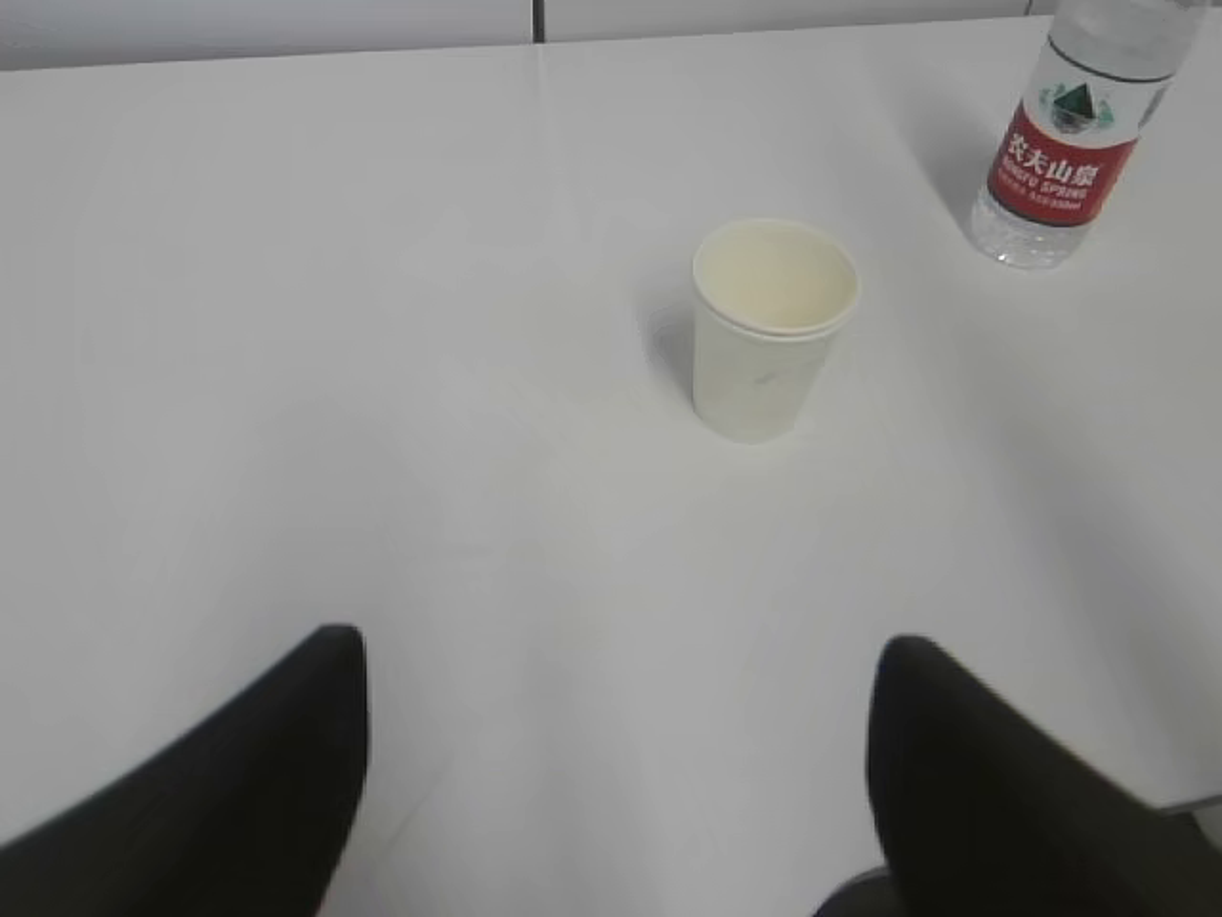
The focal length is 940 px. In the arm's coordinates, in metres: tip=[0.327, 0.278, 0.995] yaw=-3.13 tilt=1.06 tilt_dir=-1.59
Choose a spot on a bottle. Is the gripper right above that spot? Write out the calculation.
Bottle: at (1114, 56)
Spot straight below the gripper: below the image
Error right in the image ≈ 0.229 m
Error up in the image ≈ 0.354 m
Image right, in the arm's axes = (cos(yaw), sin(yaw)) = (cos(-3.13), sin(-3.13)) = (-1.000, -0.012)
Image up, in the arm's axes = (-sin(yaw), cos(yaw)) = (0.012, -1.000)
Move = error right × image right + error up × image up = 0.229 × (-1.000, -0.012) + 0.354 × (0.012, -1.000) = (-0.225, -0.357) m
New position = tip + move = (0.327, 0.278) + (-0.225, -0.357) = (0.102, -0.079) m
Length of the move = √((-0.225)² + (-0.357)²) = 0.422 m
Lined up (within 0.02 m)? 0.422 ≥ 0.02, so no
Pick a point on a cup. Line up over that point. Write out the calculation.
Cup: at (778, 285)
Spot straight below the gripper: below the image
Error right in the image ≈ 0.080 m
Error up in the image ≈ 0.267 m
Image right, in the arm's axes = (cos(yaw), sin(yaw)) = (cos(-3.13), sin(-3.13)) = (-1.000, -0.012)
Image up, in the arm's axes = (-sin(yaw), cos(yaw)) = (0.012, -1.000)
Move = error right × image right + error up × image up = 0.080 × (-1.000, -0.012) + 0.267 × (0.012, -1.000) = (-0.077, -0.268) m
New position = tip + move = (0.327, 0.278) + (-0.077, -0.268) = (0.250, 0.010) m
Length of the move = √((-0.077)² + (-0.268)²) = 0.279 m
Lined up already (within 0.02 m)? 0.279 ≥ 0.02, so no
